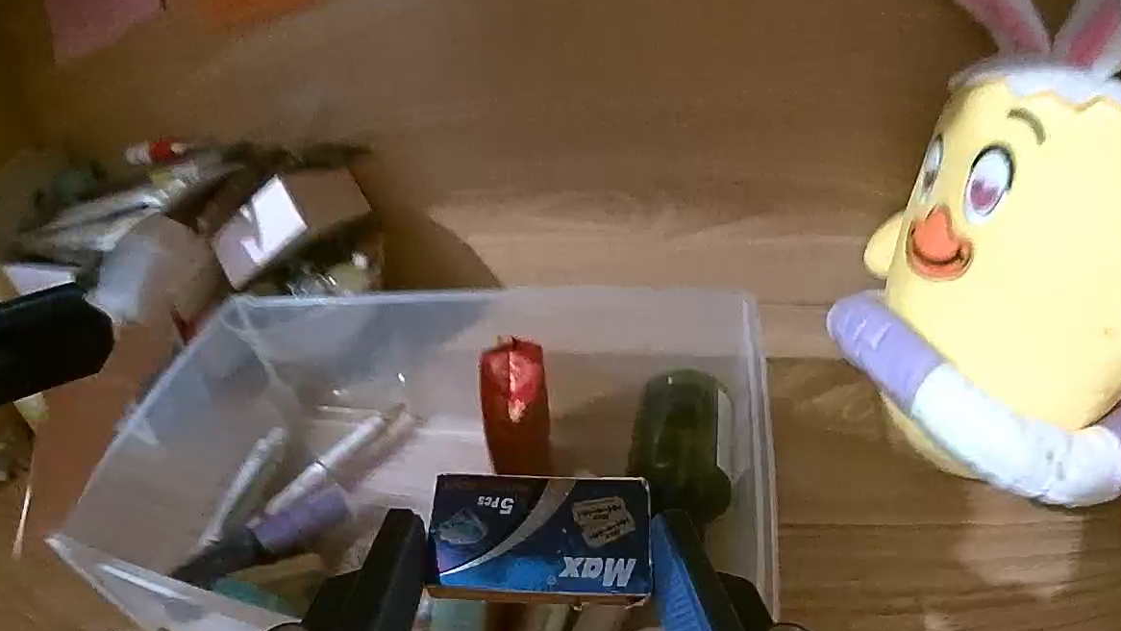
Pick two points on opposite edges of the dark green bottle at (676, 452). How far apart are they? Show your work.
Physical size ≈ 3.8 cm
Edges: (629, 453), (727, 452)
Size in the image = √((727 - 629)² + (453 - 452)²) = 98 px
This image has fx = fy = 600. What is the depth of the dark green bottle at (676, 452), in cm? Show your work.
Depth = focal length · physical size / size in the image = 600 · 3.8 / 98 = 23.3 cm
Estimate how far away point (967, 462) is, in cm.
15.8
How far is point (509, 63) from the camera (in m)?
0.283
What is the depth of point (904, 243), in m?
0.212
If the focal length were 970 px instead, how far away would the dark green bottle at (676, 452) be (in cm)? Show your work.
Depth = focal length · physical size / size in the image = 970 · 3.8 / 98 = 37.6 cm
